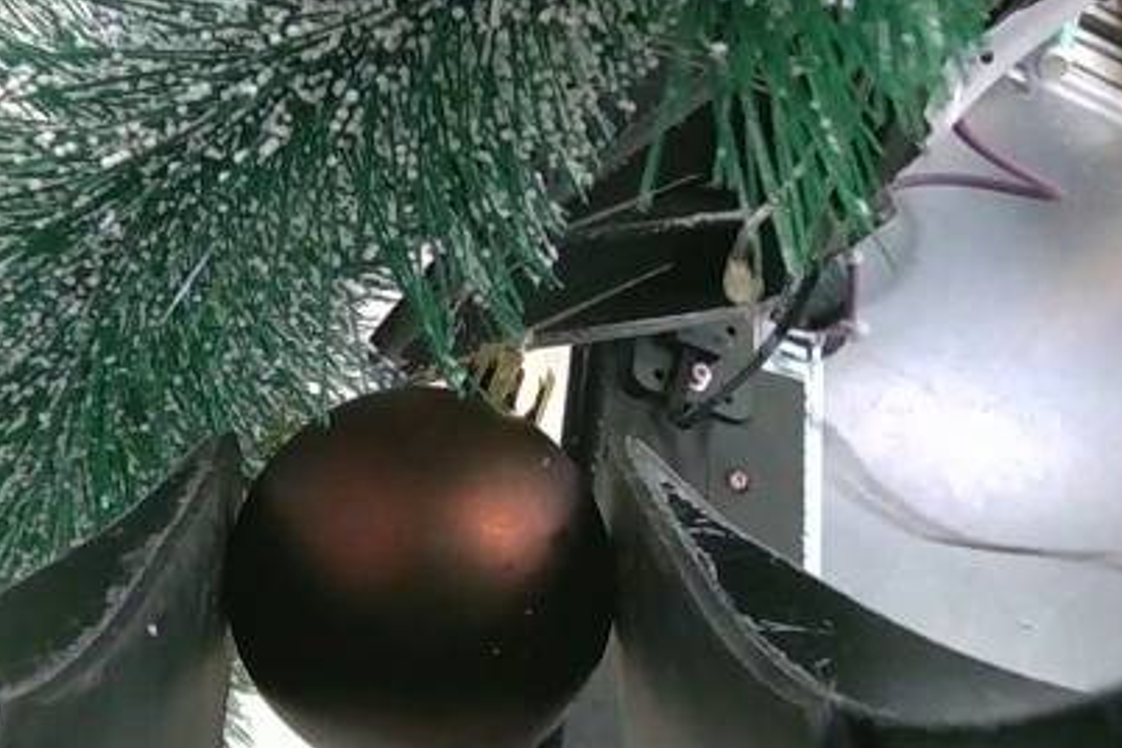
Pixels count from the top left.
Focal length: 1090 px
Give your best guess for how wide the bauble is. In millimeters, please.
Answer:
approx. 45 millimetres
Guess how far the bauble is from the lens. In millimeters, please.
Answer:
approx. 119 millimetres
